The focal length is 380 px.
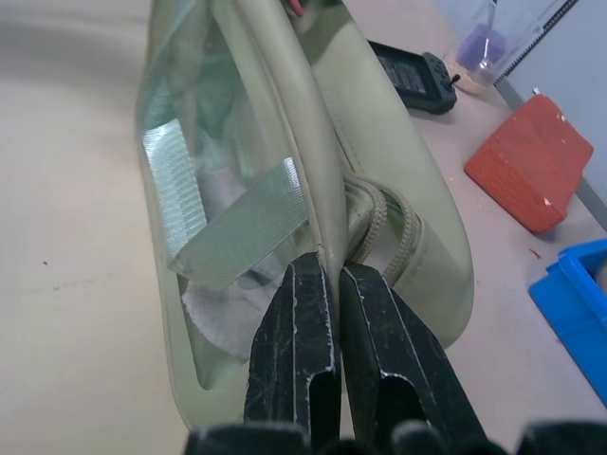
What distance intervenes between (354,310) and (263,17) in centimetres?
8.9

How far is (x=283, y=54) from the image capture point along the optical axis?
0.105m

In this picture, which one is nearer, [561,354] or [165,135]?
[165,135]

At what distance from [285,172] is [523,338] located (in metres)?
0.346

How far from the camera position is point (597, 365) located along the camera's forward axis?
0.343 meters

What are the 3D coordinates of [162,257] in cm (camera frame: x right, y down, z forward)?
(-9.1, 2.1, 25.1)

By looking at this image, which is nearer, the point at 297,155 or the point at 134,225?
the point at 297,155

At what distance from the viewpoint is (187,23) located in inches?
6.63

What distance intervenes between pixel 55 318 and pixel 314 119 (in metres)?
0.202

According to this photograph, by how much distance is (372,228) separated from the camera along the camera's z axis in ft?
0.322

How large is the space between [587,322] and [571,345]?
0.029 meters

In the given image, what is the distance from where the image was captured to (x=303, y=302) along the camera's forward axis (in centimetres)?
7.1

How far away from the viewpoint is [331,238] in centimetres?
9.1

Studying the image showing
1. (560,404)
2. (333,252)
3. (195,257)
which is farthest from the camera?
(560,404)

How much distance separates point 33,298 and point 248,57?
194mm

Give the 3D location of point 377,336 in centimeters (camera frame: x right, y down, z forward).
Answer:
(1.4, 1.9, 6.6)

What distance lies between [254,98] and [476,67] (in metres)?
0.561

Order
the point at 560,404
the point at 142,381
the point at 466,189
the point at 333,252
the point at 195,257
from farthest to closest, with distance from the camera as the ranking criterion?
the point at 466,189 → the point at 560,404 → the point at 142,381 → the point at 195,257 → the point at 333,252

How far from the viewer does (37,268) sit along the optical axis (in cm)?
22.4

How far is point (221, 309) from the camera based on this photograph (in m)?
0.197

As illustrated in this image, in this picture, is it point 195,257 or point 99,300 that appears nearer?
point 195,257

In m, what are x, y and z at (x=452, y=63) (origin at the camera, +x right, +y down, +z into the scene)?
(0.236, -0.250, 0.565)

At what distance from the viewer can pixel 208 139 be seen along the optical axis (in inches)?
8.03
